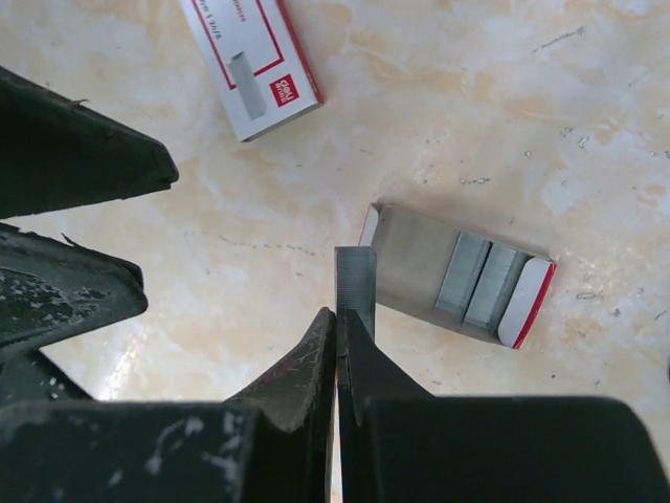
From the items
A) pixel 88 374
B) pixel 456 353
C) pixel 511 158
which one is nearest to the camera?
pixel 511 158

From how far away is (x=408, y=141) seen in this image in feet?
0.596

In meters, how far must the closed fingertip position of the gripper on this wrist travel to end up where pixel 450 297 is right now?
0.058

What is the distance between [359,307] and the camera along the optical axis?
0.472ft

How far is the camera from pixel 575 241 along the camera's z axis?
0.556 feet

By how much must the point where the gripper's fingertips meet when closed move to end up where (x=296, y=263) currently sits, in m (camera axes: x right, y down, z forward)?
(-0.019, -0.016, 0.060)

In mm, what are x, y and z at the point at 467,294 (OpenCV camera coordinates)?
(54, 18, 181)

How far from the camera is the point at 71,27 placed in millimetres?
220

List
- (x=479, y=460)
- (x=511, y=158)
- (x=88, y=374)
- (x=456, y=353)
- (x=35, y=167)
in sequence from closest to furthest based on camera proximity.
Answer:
(x=479, y=460)
(x=35, y=167)
(x=511, y=158)
(x=456, y=353)
(x=88, y=374)

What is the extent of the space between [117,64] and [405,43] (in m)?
0.137

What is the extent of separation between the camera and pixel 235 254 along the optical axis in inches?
8.59

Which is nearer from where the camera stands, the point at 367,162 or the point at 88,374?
the point at 367,162

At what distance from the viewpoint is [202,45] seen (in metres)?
0.188

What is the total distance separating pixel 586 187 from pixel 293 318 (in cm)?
13.6

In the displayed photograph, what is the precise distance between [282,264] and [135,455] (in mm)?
181

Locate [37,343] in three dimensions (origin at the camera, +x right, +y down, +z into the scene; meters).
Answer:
(-0.061, 0.019, 0.094)

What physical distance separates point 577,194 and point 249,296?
14.9cm

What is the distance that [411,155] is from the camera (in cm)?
18.2

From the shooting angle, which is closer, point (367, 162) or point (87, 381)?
point (367, 162)

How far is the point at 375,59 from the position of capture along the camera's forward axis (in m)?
0.179

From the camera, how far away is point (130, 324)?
248 millimetres

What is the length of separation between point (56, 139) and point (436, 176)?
0.129 metres

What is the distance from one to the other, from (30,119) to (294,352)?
0.087 meters

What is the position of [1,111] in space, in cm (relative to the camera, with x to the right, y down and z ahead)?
(-8.0, -3.4, 11.1)

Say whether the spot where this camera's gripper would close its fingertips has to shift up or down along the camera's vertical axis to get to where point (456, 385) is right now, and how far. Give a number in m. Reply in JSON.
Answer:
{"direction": "down", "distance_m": 0.037}

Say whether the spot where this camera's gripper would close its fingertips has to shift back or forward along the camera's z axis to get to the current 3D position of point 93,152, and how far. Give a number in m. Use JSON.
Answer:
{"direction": "back", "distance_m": 0.027}
